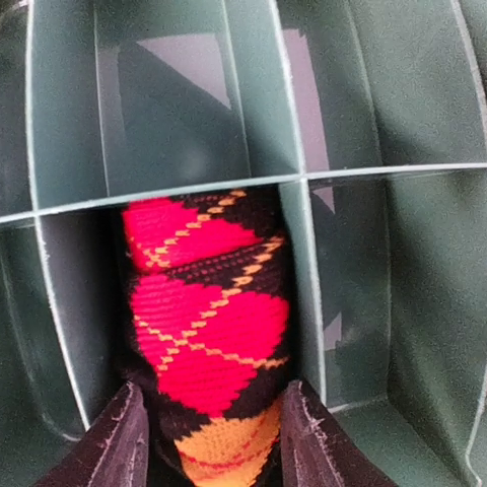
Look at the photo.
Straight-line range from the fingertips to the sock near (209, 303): 0.040 metres.
